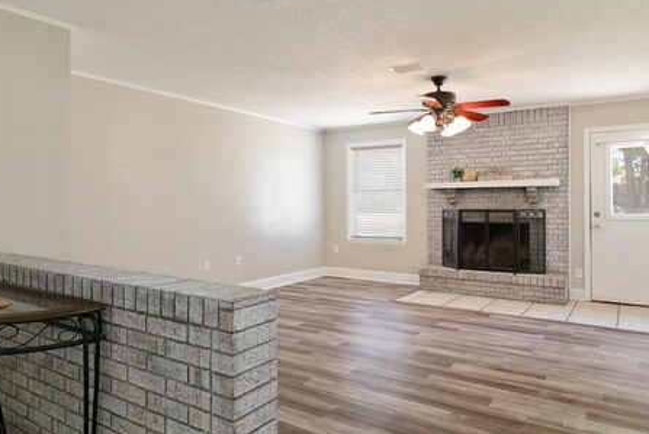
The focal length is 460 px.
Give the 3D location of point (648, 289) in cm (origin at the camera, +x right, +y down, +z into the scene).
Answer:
(375, 84, 536)

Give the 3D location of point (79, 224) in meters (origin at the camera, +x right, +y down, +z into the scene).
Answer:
(-2.29, 0.06, 4.33)

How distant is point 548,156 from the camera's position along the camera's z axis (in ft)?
19.3

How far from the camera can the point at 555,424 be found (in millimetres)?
2577

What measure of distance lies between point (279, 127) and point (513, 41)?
3884mm

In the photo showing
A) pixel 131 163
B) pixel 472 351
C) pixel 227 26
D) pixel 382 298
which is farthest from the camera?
pixel 382 298

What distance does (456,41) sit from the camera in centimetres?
348

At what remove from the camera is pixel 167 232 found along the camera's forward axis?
517cm

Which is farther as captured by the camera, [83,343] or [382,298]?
[382,298]

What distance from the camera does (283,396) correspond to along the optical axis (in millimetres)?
2963

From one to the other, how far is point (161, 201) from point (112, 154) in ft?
2.43

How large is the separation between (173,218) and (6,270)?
295 cm

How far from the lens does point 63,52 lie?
3206mm

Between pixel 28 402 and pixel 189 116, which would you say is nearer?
pixel 28 402

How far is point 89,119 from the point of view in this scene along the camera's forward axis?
4.42 m

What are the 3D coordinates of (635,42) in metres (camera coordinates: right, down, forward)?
(2.40, -1.35, 3.51)

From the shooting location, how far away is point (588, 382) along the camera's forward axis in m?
3.18

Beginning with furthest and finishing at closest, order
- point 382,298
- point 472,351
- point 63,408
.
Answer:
point 382,298
point 472,351
point 63,408

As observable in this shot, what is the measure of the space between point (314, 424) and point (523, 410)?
4.07 feet

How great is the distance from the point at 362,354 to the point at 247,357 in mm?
2483

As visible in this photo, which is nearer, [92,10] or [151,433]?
[151,433]

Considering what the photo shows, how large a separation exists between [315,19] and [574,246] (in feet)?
14.8

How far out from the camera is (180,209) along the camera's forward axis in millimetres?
5312
